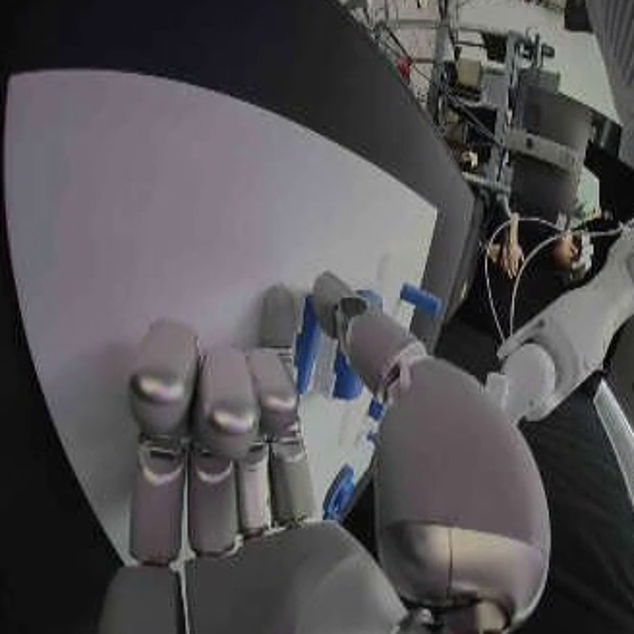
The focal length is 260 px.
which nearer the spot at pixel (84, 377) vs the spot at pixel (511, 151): The spot at pixel (84, 377).
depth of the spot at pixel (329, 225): 15.3 cm.
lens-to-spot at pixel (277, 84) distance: 10.1 cm.
